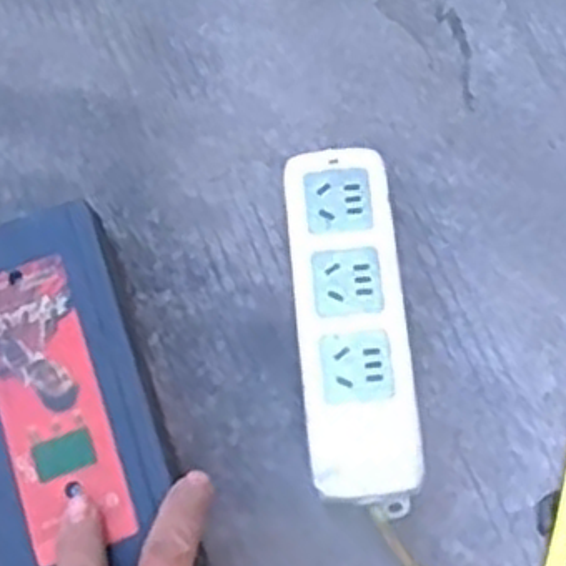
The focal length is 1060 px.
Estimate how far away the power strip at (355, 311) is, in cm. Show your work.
Edge pixels: (348, 147), (387, 516)
Real size ≈ 18.2 cm
Size in pixels = √((387 − 348)² + (516 − 147)²) = 371 px
Distance from the camera = focal length × real size ÷ size in pixels = 1060 × 18.2 ÷ 371 = 52.0 cm
